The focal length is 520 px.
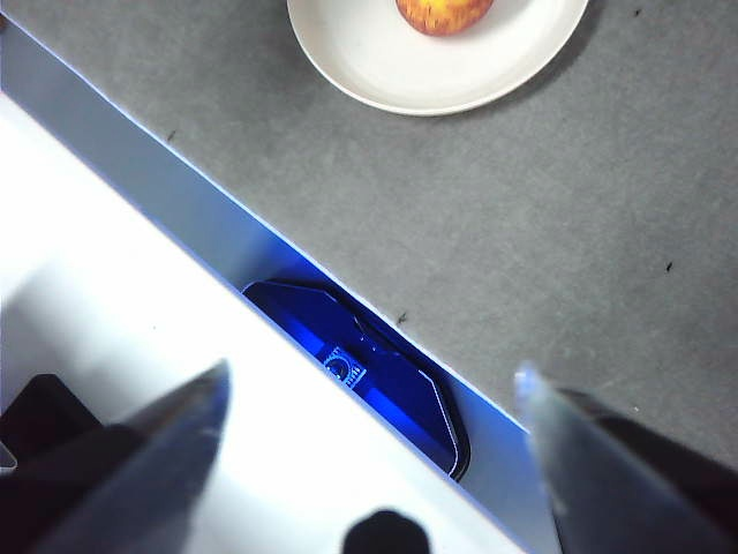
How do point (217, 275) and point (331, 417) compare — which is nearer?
point (331, 417)

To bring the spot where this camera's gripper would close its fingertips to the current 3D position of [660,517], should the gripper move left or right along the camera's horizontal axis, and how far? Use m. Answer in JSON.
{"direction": "right", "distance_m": 0.043}

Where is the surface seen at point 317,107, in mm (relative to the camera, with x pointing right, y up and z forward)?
(-43, 118, 367)

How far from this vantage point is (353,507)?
32.3 cm

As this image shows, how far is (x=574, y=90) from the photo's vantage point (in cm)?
33.6

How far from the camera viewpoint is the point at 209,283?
1.193 feet

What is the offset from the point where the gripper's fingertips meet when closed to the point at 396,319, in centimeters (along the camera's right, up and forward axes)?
(1.2, -0.3, 20.2)

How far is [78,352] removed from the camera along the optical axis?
375 millimetres

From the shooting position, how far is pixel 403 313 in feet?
1.100

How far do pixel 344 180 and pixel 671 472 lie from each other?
0.298 meters

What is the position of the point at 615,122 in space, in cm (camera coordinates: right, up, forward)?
(14.9, 9.6, 32.8)

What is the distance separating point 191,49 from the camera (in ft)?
1.282

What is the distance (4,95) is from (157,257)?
0.201m

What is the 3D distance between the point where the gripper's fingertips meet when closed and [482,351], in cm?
20.2

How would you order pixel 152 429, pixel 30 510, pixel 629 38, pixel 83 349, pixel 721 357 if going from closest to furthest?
1. pixel 30 510
2. pixel 152 429
3. pixel 721 357
4. pixel 629 38
5. pixel 83 349

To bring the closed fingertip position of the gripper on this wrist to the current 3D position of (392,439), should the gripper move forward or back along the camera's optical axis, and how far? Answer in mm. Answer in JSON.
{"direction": "forward", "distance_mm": 192}

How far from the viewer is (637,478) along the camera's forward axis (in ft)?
0.276

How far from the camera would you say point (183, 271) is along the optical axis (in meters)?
0.368

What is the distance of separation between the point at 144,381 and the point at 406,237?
20.7 centimetres

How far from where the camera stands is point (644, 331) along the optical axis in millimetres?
308

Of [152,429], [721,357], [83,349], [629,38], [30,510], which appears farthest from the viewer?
[83,349]

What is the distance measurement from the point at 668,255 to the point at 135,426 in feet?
1.013

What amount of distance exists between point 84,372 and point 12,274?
0.099 m

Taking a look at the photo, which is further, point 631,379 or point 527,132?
point 527,132

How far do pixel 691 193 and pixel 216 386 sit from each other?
0.308 meters

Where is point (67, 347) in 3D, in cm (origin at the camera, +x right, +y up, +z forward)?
(-22.4, -5.3, 37.7)
